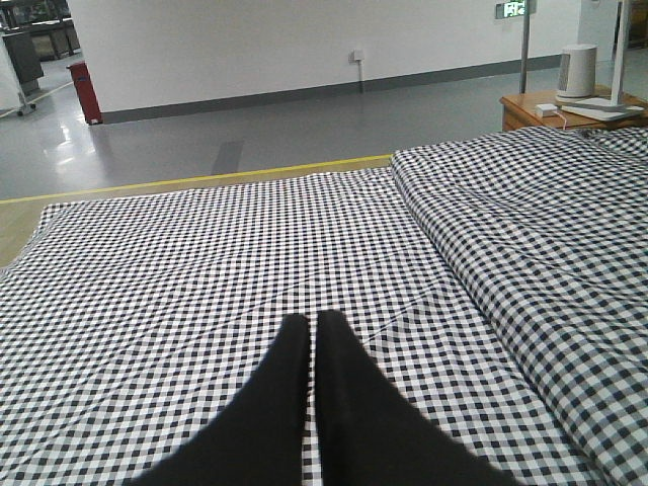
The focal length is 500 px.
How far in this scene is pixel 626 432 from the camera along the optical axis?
0.517m

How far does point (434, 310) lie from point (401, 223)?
1.101 ft

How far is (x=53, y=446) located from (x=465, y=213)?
79.7 cm

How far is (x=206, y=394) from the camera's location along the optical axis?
2.396 ft

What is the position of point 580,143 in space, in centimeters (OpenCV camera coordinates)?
(64.8, -18.9, 122.2)

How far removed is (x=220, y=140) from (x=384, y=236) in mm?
2980

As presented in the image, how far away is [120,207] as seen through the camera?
145.4 centimetres

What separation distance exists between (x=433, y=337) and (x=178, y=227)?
0.745 m

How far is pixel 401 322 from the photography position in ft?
2.714

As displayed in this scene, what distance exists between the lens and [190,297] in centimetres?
97.0

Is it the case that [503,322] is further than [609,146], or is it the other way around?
[609,146]

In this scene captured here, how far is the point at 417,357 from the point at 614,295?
0.928ft

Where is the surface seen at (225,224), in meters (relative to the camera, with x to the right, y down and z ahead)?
(-0.218, 0.007, 1.261)

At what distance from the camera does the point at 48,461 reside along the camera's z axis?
2.150 ft

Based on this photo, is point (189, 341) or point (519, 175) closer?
point (189, 341)

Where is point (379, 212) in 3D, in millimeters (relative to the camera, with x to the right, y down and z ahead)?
(162, -23, 1212)

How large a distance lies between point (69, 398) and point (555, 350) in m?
0.683

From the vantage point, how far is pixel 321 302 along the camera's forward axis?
2.986ft

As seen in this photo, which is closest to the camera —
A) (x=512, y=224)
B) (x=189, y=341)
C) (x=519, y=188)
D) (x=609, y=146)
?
(x=189, y=341)

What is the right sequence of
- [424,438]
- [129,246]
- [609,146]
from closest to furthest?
1. [424,438]
2. [129,246]
3. [609,146]

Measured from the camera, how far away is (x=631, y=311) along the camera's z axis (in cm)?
65.8

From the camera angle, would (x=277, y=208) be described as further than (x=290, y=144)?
No

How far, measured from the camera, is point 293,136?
371.8 cm
